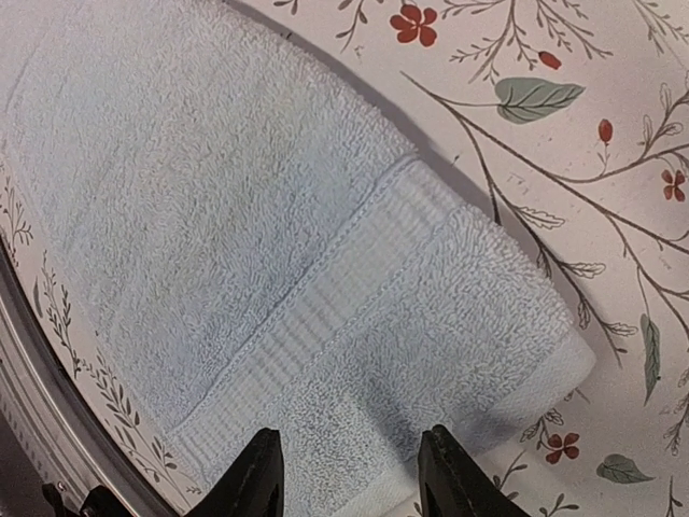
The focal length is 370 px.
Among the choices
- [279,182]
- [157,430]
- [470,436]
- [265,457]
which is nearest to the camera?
[265,457]

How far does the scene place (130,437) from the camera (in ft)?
0.543

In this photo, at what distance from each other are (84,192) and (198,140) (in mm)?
85

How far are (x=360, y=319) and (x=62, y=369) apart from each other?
229 mm

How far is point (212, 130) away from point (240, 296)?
0.068 metres

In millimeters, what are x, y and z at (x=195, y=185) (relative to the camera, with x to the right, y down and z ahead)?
(-62, -29, 140)

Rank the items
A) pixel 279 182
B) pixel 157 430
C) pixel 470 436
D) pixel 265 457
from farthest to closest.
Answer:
pixel 157 430 > pixel 279 182 > pixel 470 436 > pixel 265 457

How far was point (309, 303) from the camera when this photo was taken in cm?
12.5

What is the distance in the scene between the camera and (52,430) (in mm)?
195

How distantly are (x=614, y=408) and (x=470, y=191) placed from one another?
96 mm

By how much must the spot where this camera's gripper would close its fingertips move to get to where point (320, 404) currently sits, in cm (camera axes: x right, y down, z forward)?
(-1.1, 0.0, 3.0)

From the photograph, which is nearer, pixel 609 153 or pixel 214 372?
pixel 609 153

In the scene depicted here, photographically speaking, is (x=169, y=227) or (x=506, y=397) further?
(x=169, y=227)

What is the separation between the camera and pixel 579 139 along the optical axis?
10.0 cm

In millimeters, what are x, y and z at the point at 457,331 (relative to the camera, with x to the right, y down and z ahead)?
(32, 22, 103)

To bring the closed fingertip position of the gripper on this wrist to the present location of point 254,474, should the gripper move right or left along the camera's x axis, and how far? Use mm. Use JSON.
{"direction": "left", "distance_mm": 22}

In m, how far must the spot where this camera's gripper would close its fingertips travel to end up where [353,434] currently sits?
0.028

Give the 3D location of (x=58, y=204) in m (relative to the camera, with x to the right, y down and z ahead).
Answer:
(-0.171, -0.031, 0.171)

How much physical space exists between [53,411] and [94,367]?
89 millimetres

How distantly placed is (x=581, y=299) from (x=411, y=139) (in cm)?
7.8

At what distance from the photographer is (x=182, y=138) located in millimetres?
141

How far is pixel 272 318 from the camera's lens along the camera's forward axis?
13.1 cm

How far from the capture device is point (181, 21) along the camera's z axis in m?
0.140

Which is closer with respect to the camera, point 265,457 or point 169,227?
point 265,457

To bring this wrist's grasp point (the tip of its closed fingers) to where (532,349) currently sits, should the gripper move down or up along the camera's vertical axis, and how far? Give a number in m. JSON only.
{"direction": "up", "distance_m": 0.026}

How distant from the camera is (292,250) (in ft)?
0.418

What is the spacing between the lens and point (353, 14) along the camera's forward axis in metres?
0.118
